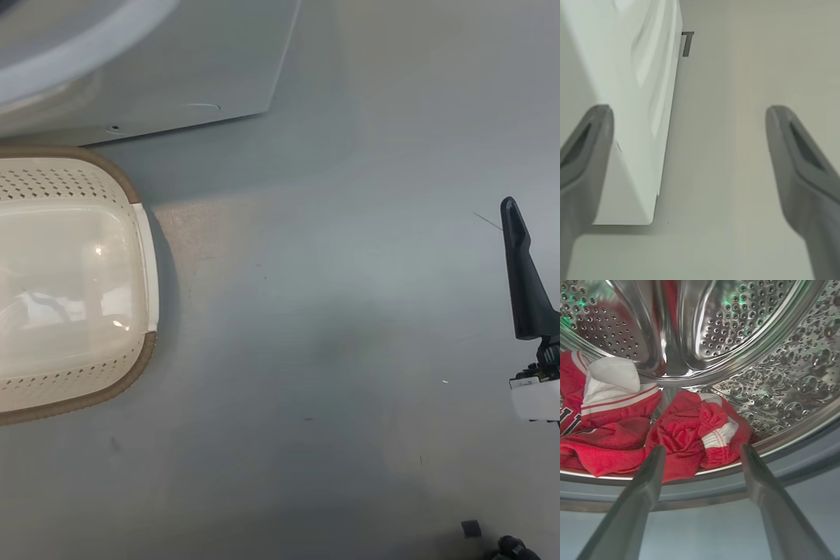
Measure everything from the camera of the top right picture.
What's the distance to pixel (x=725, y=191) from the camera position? Pixel (x=725, y=191) sits about 20.9 in away.
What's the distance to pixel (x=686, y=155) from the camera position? Pixel (x=686, y=155) sits about 22.8 in away.
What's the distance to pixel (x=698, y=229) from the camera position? Pixel (x=698, y=229) sits about 19.6 in away.
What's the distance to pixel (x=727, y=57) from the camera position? Pixel (x=727, y=57) sits about 28.5 in away.
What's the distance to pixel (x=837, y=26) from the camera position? Pixel (x=837, y=26) sits about 29.6 in away.
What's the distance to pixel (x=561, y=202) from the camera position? Pixel (x=561, y=202) sits about 3.1 in away.
